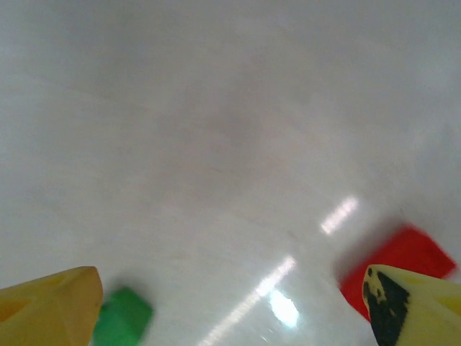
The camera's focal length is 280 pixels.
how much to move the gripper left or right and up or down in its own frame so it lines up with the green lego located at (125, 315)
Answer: left by 2.7 in, down by 3.7 in
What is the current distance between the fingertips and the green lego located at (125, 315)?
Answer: 5.2 in
